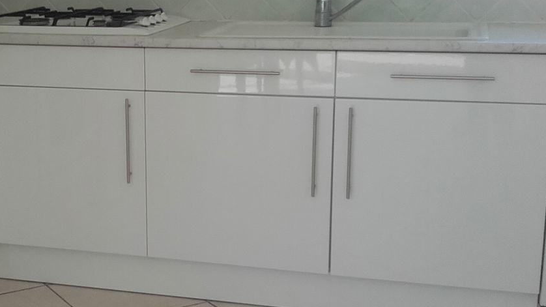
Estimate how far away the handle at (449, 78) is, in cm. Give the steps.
Endpoints: (389, 76), (495, 78)
Real span ≈ 29.8 cm
Span in pixels = √((495 - 389)² + (78 - 76)²) = 106 px
Focal length ≈ 870 px
Distance = focal length × real span / span in pixels = 870 × 29.8 / 106 = 244.6 cm
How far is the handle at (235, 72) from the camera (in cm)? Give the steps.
Endpoints: (189, 70), (280, 73)
Real span ≈ 28.0 cm
Span in pixels = √((280 - 189)² + (73 - 70)²) = 91 px
Distance = focal length × real span / span in pixels = 870 × 28.0 / 91 = 267.7 cm
